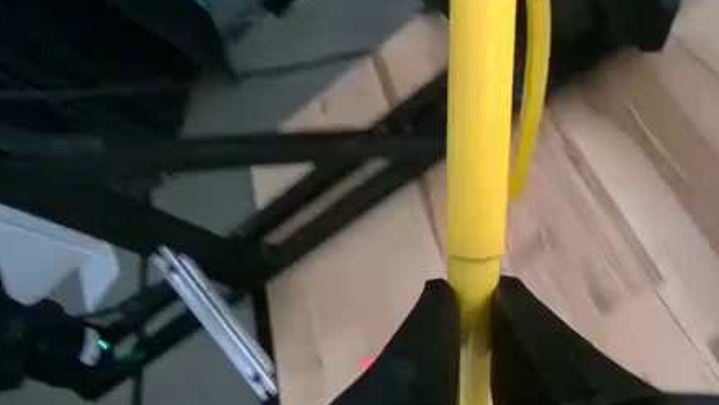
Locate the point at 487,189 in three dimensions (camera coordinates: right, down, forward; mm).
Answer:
(22, -2, 91)

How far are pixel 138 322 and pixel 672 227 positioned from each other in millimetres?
547

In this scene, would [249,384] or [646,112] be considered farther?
[249,384]

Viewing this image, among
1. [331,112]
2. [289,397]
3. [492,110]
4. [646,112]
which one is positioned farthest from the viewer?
[331,112]

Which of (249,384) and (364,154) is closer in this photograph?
(364,154)

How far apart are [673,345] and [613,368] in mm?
260

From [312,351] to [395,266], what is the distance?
4.04 inches

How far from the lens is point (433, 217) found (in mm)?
420

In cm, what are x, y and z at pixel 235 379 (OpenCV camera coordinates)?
(-11.2, 16.1, 49.7)

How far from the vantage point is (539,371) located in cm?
6.4

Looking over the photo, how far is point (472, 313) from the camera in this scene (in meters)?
0.092

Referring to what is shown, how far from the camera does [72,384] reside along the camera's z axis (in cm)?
60.8

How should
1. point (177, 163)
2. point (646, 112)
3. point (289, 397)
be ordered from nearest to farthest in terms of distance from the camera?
point (646, 112) < point (177, 163) < point (289, 397)

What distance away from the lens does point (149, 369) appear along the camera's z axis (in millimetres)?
604

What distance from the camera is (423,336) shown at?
0.076 m

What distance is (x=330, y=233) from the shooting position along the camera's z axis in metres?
0.485

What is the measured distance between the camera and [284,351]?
0.469 meters

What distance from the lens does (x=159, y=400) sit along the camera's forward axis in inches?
22.49

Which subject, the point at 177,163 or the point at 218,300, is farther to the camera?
the point at 218,300

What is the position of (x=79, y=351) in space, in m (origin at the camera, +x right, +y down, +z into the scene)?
(-0.302, 0.163, 0.610)

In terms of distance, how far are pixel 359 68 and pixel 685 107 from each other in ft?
1.084

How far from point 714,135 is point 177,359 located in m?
0.531

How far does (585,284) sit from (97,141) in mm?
337
